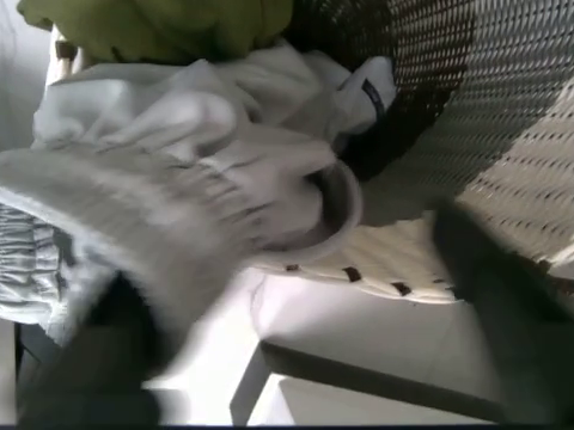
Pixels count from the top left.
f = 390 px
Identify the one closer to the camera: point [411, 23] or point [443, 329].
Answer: point [411, 23]
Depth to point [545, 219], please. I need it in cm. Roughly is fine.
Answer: 28
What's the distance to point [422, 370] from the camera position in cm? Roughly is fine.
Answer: 86
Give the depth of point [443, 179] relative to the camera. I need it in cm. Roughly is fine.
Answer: 41
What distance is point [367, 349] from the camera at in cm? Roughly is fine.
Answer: 80
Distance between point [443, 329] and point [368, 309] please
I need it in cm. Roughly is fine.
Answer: 20
